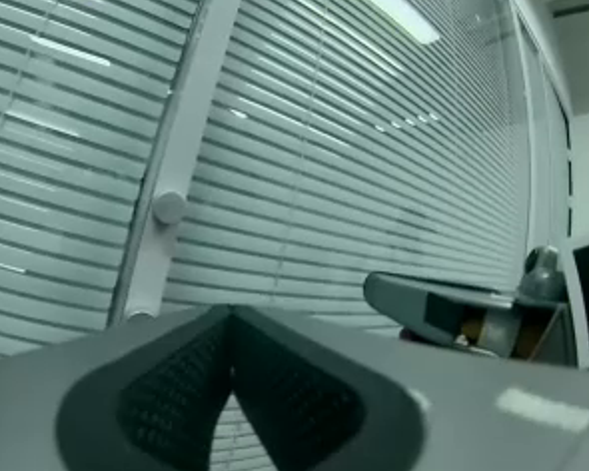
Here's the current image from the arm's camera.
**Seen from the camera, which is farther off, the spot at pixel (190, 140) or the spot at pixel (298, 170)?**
spot at pixel (298, 170)

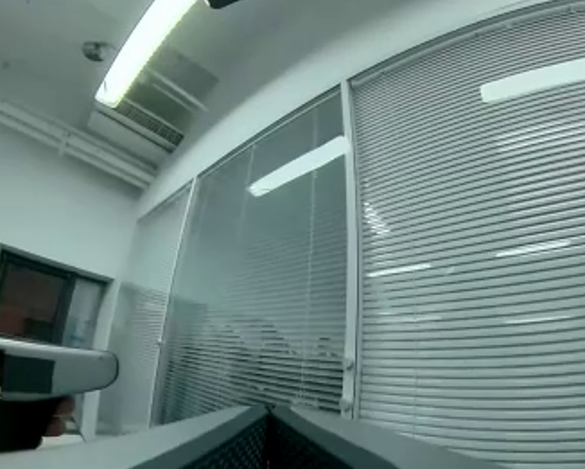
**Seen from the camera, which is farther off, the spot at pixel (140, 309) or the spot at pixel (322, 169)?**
spot at pixel (140, 309)

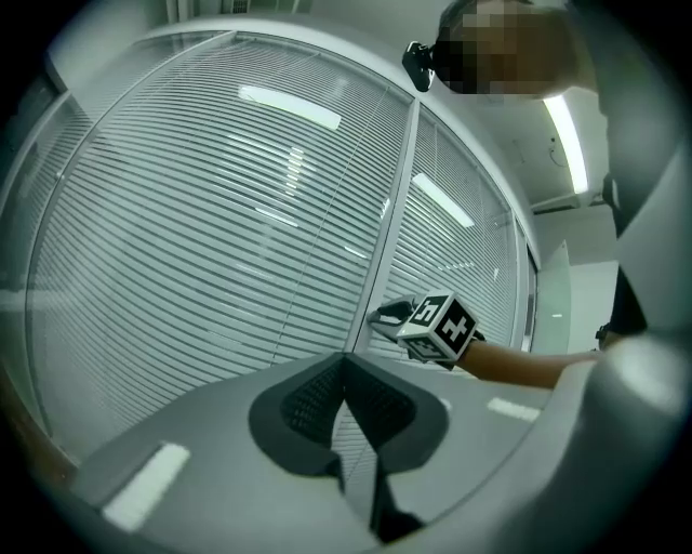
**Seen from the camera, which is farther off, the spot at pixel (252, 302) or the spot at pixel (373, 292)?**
spot at pixel (373, 292)

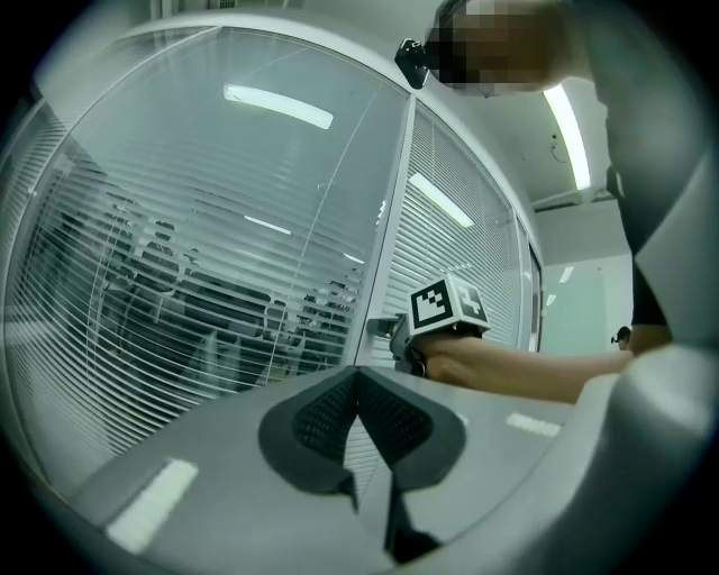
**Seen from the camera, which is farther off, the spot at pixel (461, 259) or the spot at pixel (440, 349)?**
spot at pixel (461, 259)

